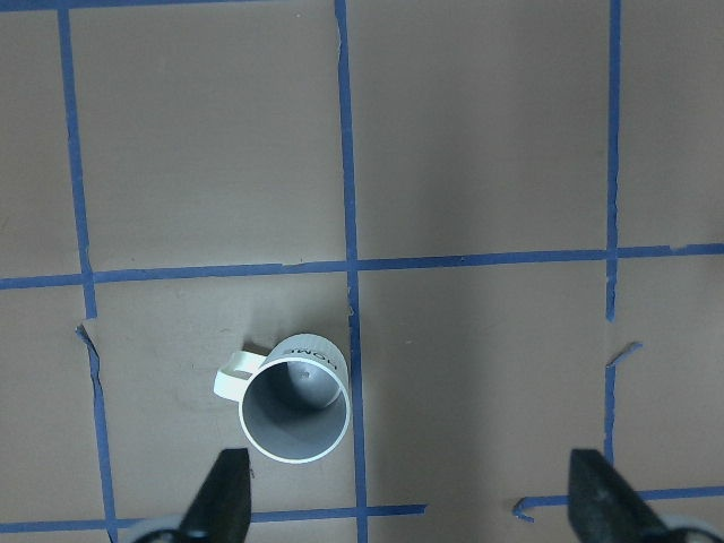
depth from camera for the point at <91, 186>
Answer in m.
Estimated at 0.467 meters.
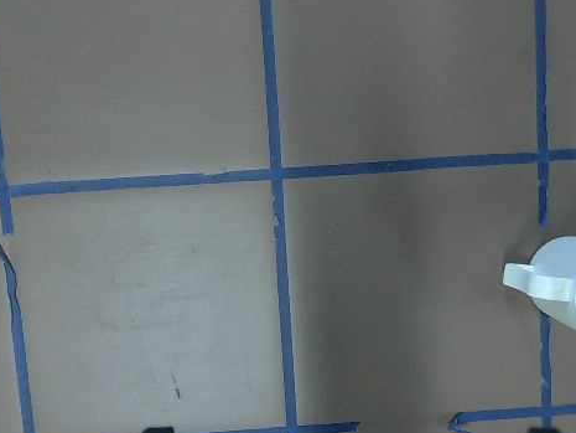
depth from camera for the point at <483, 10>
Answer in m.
Estimated at 0.502 meters.
